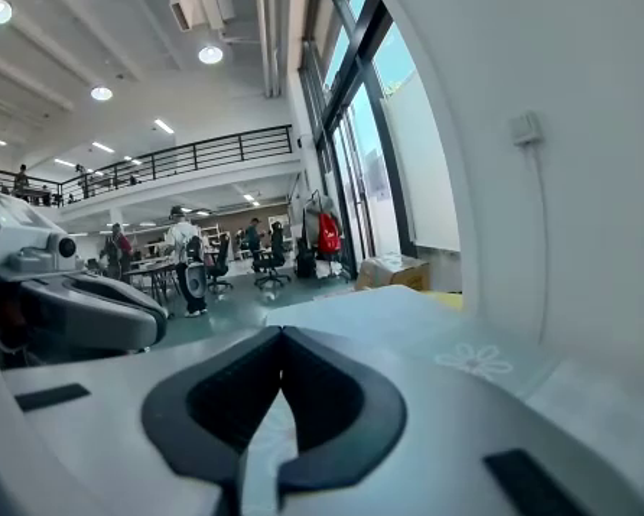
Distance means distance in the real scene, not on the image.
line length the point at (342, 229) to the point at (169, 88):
17ft
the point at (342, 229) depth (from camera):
12ft
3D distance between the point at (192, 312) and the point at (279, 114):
15ft
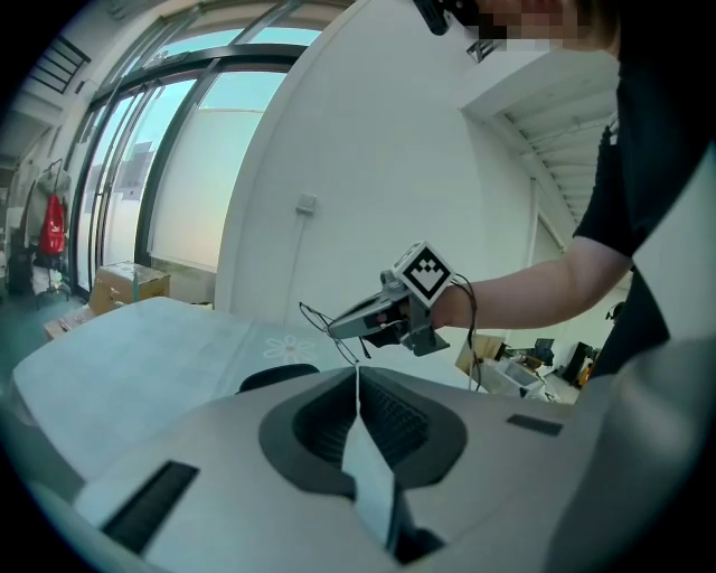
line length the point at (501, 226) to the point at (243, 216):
6ft
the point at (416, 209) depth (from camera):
3ft
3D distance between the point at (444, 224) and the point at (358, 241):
2ft
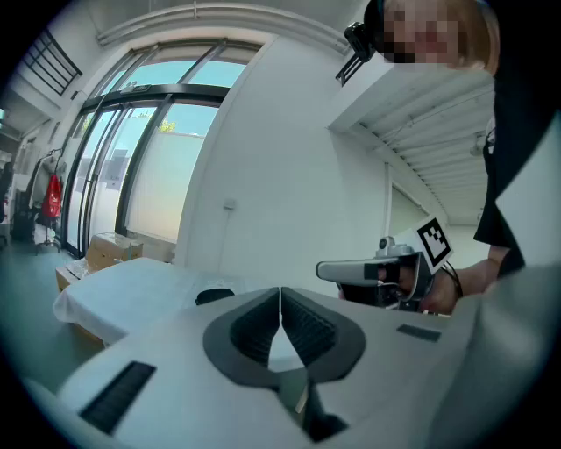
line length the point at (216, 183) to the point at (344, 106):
5ft
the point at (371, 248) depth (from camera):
4ft
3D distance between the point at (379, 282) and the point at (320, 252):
3ft
